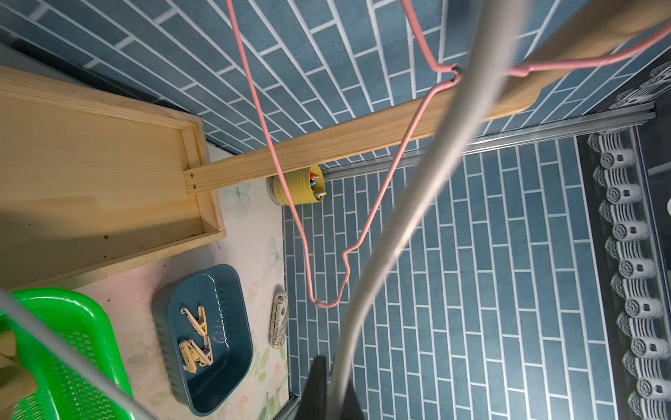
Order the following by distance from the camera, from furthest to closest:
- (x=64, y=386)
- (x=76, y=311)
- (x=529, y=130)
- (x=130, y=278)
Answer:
(x=529, y=130), (x=130, y=278), (x=64, y=386), (x=76, y=311)

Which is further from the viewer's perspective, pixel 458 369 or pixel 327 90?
pixel 458 369

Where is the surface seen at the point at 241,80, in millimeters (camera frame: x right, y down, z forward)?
(-141, -221, 384)

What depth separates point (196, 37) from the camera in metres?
0.31

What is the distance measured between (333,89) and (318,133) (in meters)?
0.11

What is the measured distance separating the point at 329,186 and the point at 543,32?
1.975 ft

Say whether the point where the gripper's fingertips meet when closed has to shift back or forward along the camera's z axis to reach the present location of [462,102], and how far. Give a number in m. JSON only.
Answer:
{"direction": "back", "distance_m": 0.044}

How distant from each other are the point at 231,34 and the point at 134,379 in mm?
510

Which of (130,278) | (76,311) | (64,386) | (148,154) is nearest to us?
(76,311)

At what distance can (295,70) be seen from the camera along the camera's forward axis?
0.37 m

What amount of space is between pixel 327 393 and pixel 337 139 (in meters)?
0.33

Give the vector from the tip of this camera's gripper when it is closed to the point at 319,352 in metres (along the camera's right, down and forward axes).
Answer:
(-0.027, 0.361, 0.717)

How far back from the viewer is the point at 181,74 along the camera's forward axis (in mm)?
364

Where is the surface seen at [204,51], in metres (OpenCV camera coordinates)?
(-0.172, -0.226, 0.327)

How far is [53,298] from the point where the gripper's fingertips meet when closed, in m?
0.32

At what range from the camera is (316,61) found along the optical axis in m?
0.35

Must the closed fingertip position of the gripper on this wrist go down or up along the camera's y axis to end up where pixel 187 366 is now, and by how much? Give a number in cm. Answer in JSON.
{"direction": "down", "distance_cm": 20.1}

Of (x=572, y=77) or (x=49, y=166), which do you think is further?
(x=572, y=77)

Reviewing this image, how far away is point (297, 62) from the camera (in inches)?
13.96

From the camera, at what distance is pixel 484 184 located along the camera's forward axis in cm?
65.9

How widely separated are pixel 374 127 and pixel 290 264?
2.076 feet

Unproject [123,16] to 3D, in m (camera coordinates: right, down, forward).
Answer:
(-0.238, -0.228, 0.274)

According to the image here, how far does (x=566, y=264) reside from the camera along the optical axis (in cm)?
58.4

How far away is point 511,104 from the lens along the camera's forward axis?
258mm

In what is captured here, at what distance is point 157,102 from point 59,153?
0.17 m

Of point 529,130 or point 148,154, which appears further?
point 529,130

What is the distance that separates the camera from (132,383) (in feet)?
1.24
